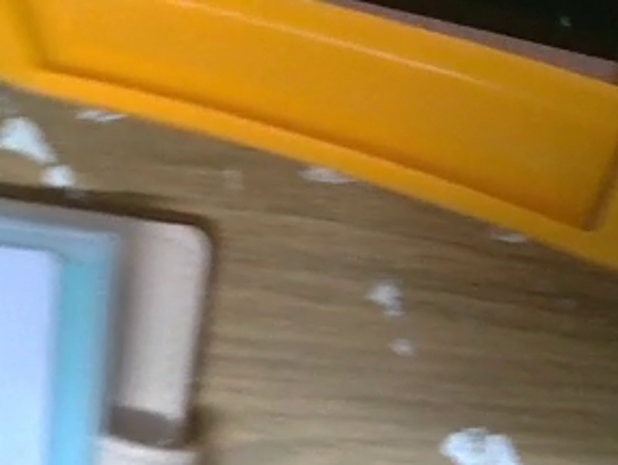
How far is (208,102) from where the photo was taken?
0.427ft

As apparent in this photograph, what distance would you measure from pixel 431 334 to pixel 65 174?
0.267 ft

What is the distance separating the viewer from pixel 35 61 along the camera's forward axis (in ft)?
0.450

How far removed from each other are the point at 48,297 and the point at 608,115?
0.351 feet

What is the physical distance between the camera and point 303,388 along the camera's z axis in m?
0.159

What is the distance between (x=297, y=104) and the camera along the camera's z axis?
0.403 ft

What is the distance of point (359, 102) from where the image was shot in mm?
117

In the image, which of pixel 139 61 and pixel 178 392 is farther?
pixel 178 392

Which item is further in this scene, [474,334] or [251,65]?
[474,334]

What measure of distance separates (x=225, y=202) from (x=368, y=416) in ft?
0.160

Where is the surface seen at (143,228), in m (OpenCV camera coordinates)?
(-0.032, -0.001, 0.165)

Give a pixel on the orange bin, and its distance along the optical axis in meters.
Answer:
(336, 57), 0.114 meters

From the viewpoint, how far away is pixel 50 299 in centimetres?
16.0

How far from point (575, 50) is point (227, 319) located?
79 mm

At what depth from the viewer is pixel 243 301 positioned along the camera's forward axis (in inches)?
6.41

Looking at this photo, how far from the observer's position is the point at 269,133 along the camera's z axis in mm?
128

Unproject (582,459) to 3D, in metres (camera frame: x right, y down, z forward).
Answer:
(0.047, 0.039, 0.144)

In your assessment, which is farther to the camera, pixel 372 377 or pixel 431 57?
pixel 372 377
